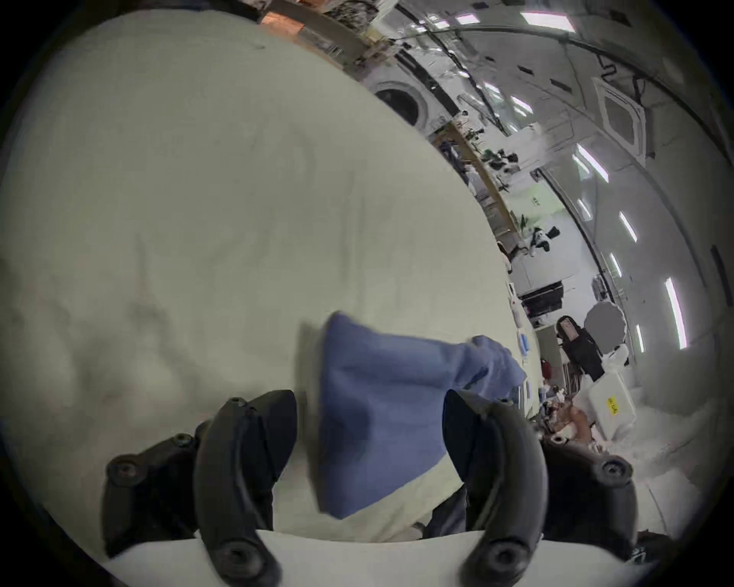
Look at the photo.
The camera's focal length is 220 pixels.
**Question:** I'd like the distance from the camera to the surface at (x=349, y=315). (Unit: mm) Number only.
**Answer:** 169

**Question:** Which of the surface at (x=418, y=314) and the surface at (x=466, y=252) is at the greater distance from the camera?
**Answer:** surface at (x=466, y=252)

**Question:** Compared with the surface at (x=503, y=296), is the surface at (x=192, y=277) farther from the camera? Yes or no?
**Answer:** no

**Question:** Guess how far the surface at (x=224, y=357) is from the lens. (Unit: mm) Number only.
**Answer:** 98

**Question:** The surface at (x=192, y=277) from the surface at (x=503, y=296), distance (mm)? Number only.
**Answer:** 820

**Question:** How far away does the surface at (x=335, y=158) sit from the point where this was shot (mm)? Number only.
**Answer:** 229

